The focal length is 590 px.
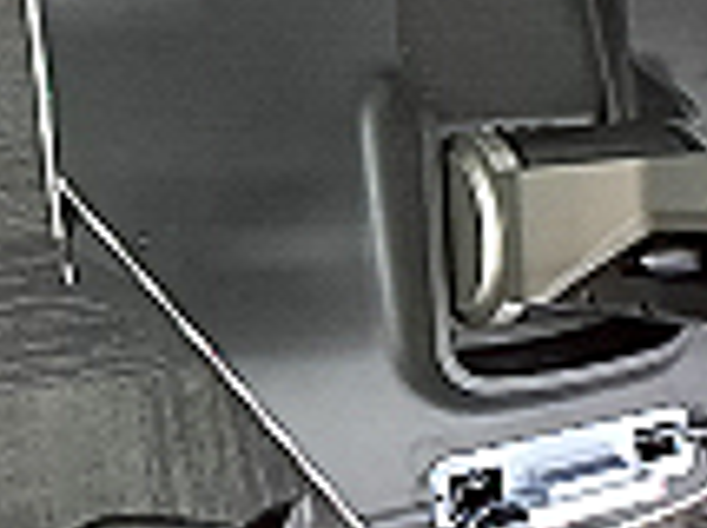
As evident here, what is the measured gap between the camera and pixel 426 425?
0.41 m

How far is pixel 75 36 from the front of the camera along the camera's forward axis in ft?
1.20

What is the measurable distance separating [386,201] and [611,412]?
0.785 feet

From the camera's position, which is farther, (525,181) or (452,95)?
(452,95)

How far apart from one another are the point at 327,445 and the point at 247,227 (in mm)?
152

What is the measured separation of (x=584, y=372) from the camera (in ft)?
1.34

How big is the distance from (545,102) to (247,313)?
28.3 cm

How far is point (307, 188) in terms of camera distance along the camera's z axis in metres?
0.39

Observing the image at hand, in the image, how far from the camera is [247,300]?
382 mm

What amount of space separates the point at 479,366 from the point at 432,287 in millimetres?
77

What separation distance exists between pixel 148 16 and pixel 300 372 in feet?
0.79

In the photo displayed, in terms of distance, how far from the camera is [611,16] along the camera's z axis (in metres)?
0.47

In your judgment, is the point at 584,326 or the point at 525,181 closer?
the point at 525,181

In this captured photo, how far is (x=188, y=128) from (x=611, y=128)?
0.27 metres

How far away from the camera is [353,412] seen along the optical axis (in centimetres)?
39.4

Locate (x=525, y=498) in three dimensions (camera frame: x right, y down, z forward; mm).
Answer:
(124, 169, 414)

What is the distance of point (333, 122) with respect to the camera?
1.306 feet

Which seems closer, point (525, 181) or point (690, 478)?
point (525, 181)

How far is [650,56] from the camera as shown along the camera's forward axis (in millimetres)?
462

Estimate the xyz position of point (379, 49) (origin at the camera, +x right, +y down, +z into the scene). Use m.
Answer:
(0.019, -0.146, 0.407)

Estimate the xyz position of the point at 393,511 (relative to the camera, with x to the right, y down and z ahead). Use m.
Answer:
(0.028, 0.170, 0.400)
